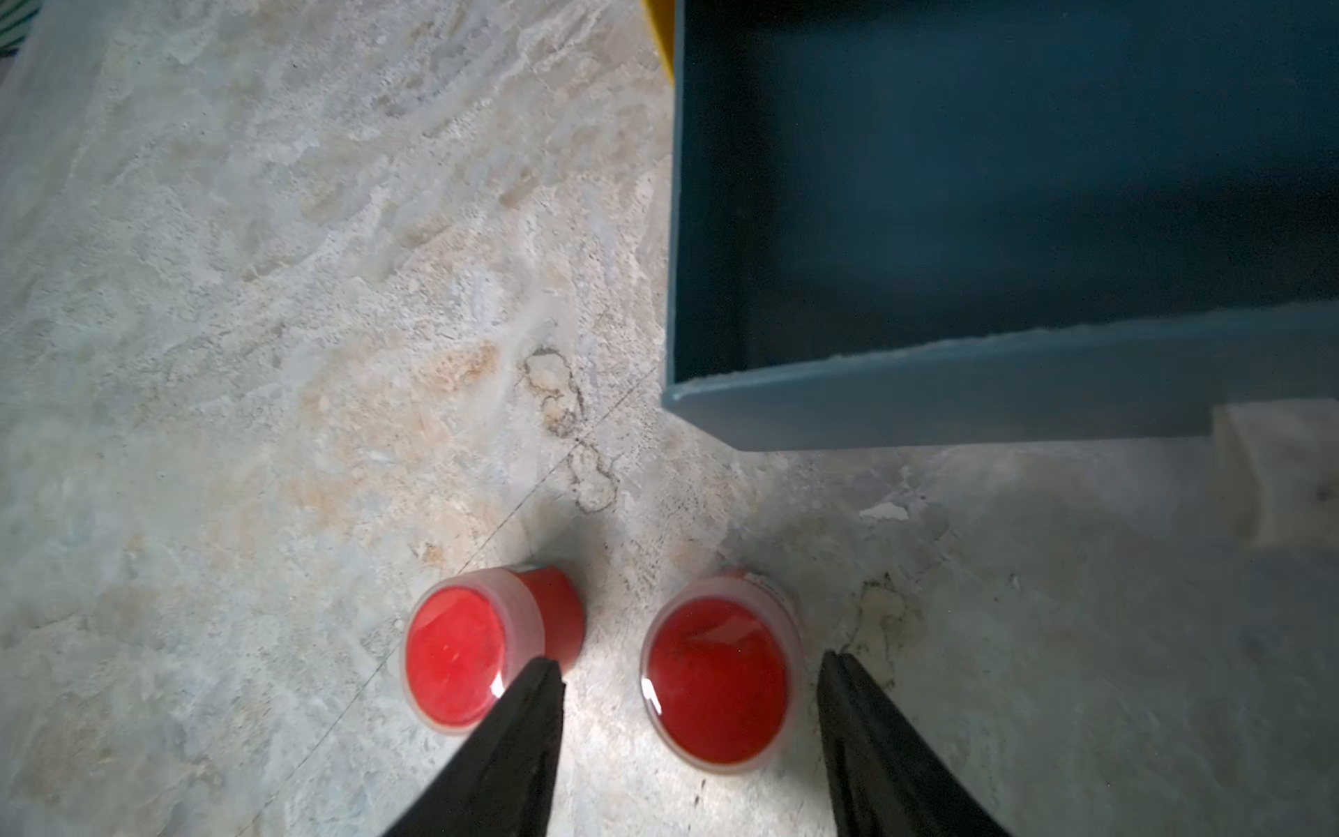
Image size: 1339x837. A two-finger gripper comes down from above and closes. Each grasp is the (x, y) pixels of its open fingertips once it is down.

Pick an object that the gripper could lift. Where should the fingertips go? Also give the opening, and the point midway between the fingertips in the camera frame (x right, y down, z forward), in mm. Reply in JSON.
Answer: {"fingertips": [[648, 570], [836, 732]], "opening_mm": 55, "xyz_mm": [14, 53, 115]}

